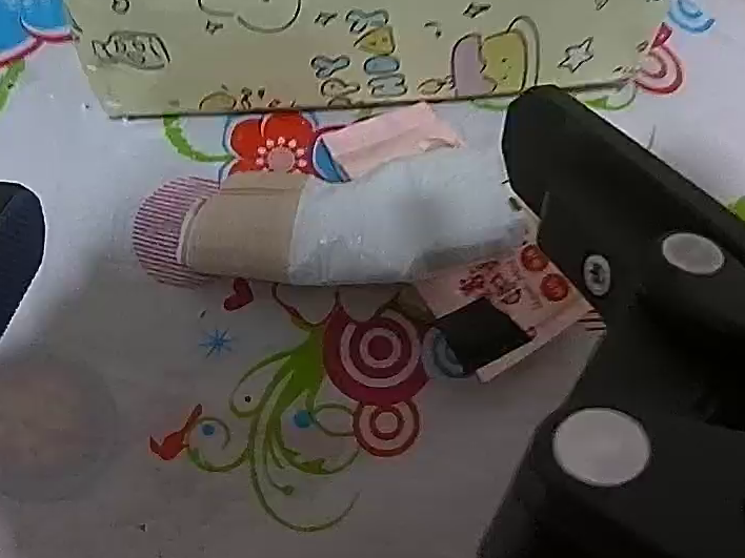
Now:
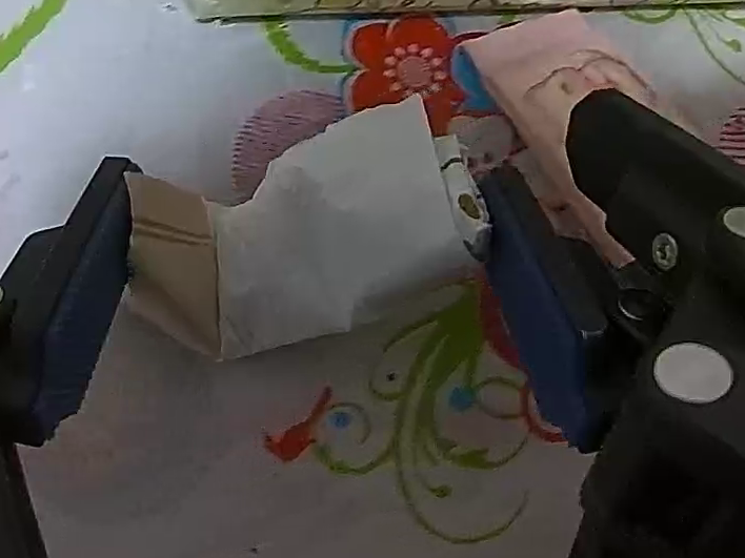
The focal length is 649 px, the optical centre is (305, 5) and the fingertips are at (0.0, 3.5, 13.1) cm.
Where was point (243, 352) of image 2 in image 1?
[135, 378]
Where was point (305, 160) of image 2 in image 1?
[180, 235]
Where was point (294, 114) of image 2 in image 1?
[181, 195]
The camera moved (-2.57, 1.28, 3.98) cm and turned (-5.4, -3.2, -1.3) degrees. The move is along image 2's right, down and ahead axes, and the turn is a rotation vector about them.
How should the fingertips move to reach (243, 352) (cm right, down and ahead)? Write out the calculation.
Match in image 1: (135, 378)
Lens distortion: too large to triangulate
Depth by eye ≈ 11.1 cm
Right of the camera ≈ -1.2 cm
Down from the camera ≈ 6.6 cm
From the fingertips = (right, down, depth) − fingertips = (-1.2, 6.6, 11.1) − (0.0, 3.5, 13.1) = (-1.2, 3.1, -2.0) cm
Between the fingers? no
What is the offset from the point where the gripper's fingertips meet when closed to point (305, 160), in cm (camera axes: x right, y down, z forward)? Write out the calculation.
Match in image 1: (180, 235)
Lens distortion: too large to triangulate
Depth by eye ≈ 11.7 cm
Right of the camera = (x − centre x) × depth / focal length = (305 − 305) × 11.7 / 649 = 0.0 cm
Down from the camera = (y − centre y) × depth / focal length = (160 − 5) × 11.7 / 649 = 2.8 cm
From the fingertips = (right, down, depth) − fingertips = (0.0, 2.8, 11.7) − (0.0, 3.5, 13.1) = (0.0, -0.7, -1.4) cm
Between the fingers? yes
